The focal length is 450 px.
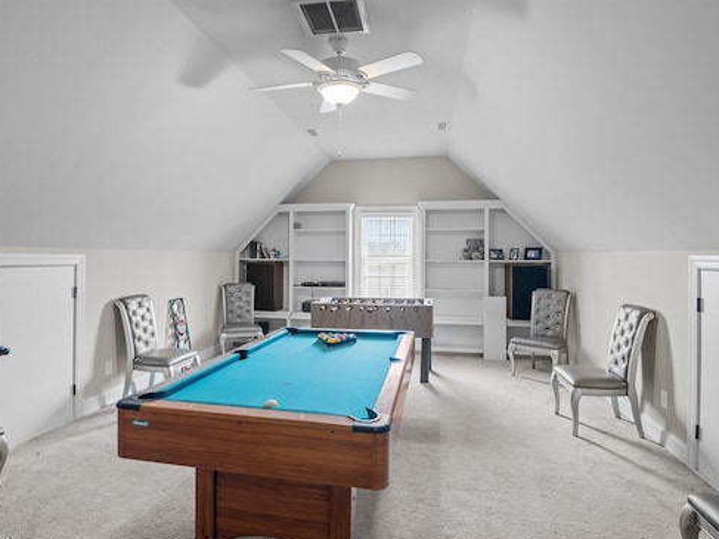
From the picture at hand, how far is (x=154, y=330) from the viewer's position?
448 cm

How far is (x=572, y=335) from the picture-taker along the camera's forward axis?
5.63 m

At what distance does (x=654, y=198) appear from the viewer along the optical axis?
295 centimetres

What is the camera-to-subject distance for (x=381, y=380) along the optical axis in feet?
8.26

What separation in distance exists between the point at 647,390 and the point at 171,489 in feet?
12.1

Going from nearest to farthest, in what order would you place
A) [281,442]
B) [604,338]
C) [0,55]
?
[281,442] → [0,55] → [604,338]

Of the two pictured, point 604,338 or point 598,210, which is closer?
point 598,210

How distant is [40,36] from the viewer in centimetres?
216

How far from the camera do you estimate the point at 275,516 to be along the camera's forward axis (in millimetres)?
2069

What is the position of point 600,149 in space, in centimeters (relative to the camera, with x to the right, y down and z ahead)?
(158, -79, 300)

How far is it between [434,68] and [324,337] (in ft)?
7.72

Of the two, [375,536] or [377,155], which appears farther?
[377,155]

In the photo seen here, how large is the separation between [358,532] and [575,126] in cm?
280

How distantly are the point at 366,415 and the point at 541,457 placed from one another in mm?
2046

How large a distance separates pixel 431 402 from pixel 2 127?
13.0 ft

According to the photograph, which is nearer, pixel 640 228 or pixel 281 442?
pixel 281 442

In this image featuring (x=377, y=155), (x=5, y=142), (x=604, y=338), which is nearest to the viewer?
(x=5, y=142)

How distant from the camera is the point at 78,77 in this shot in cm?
251

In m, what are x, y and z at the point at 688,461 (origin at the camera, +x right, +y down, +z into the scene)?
(2.24, 1.30, 3.17)

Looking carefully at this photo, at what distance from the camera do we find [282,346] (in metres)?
3.47

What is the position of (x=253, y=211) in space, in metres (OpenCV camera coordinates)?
(-1.49, -0.81, 6.23)

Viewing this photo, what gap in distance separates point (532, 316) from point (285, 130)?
380cm

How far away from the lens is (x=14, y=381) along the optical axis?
324cm
